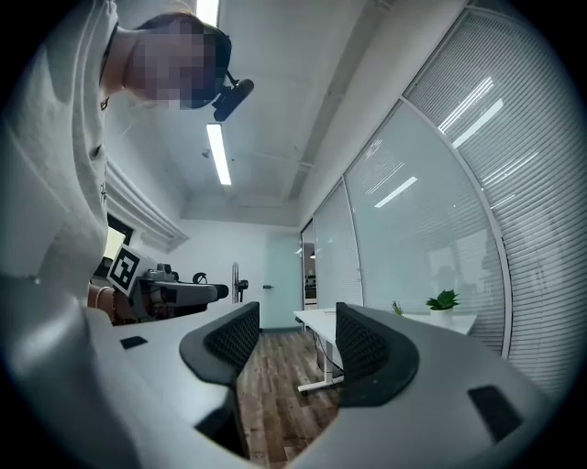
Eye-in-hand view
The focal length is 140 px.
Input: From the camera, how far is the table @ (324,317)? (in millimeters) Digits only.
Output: 949
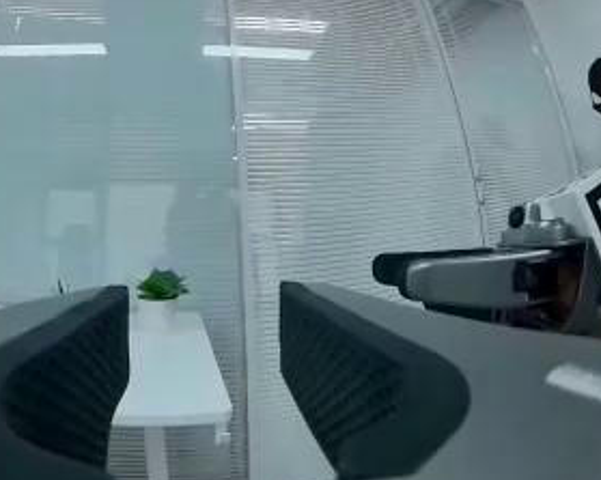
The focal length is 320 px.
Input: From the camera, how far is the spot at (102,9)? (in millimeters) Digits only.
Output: 883
